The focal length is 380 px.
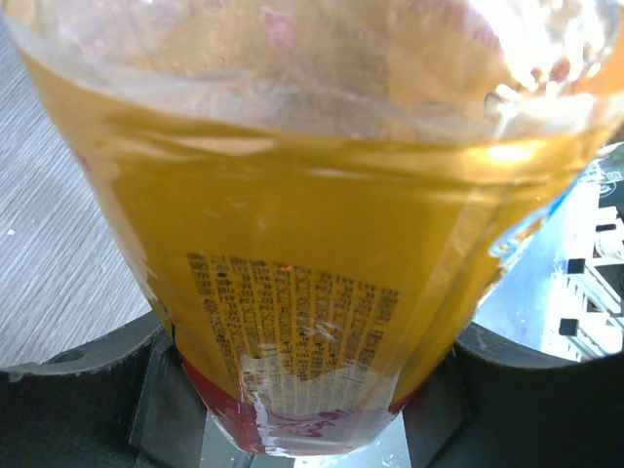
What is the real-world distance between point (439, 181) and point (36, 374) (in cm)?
5.8

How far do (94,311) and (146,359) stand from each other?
21.9cm

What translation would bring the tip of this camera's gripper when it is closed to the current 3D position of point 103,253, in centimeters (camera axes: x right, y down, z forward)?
(-14.6, -0.5, 12.3)

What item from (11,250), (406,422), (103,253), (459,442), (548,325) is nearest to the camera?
(459,442)

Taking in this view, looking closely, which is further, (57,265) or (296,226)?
(57,265)

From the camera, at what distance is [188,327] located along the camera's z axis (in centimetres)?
7.0

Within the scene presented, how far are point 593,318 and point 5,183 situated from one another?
830 mm

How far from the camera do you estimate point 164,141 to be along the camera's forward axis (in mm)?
51

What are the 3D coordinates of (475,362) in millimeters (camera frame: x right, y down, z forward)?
(29, 23, 69)

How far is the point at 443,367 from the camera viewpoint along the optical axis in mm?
83

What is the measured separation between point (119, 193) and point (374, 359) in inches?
2.05

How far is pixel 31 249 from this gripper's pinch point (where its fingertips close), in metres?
0.207

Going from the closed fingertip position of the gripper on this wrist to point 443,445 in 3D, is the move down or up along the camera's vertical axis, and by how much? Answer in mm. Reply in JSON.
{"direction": "down", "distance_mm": 28}

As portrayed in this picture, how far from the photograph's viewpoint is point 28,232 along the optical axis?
24.9 centimetres

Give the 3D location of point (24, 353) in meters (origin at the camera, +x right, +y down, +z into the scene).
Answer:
(-0.182, 0.074, 0.239)

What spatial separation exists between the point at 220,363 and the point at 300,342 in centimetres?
1.9

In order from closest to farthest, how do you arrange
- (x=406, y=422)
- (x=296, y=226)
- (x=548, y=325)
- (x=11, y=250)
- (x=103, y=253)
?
1. (x=296, y=226)
2. (x=406, y=422)
3. (x=11, y=250)
4. (x=103, y=253)
5. (x=548, y=325)

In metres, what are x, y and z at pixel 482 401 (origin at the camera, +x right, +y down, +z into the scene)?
(0.029, 0.028, 0.064)

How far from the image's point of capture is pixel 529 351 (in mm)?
74

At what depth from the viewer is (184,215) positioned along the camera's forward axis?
5.4 centimetres

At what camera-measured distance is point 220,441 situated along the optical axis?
0.980 ft

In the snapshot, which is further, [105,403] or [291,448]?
[291,448]

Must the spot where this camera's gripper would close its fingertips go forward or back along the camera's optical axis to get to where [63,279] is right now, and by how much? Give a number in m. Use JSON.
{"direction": "forward", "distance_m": 0.107}

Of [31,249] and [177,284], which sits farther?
[31,249]

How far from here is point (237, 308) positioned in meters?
0.063

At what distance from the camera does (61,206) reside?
26.1cm

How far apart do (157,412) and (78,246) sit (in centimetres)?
22.2
